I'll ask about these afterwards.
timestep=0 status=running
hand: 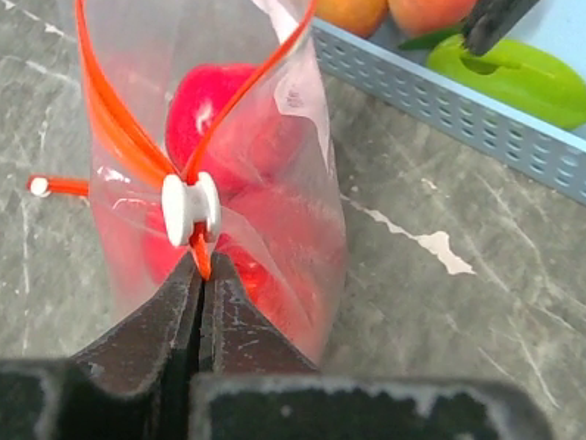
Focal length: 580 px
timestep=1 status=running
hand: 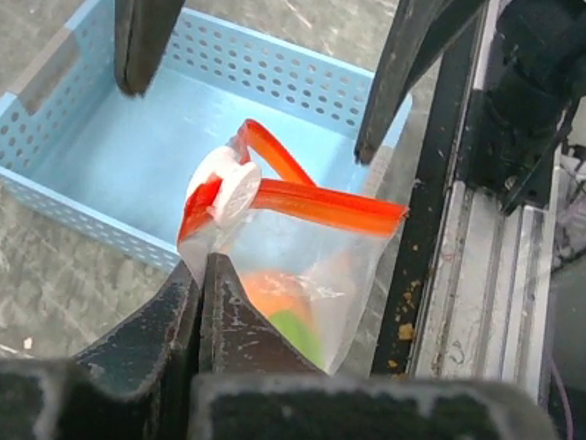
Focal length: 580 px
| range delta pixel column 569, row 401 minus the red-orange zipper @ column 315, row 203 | 66.4 centimetres. |
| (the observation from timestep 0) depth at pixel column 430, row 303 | 35.8 centimetres. |
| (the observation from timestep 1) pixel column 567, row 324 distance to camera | 87.2 centimetres. |
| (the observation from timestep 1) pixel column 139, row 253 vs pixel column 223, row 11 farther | Pixel column 223, row 11. |
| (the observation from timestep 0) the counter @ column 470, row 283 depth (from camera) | 35.6 centimetres. |
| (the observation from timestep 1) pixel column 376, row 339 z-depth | 45.5 centimetres. |
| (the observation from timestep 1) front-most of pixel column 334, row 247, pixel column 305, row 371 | Pixel column 305, row 371. |
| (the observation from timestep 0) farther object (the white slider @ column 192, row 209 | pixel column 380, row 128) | Pixel column 380, row 128. |
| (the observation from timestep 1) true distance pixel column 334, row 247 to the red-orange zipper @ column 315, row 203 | 2.3 centimetres. |
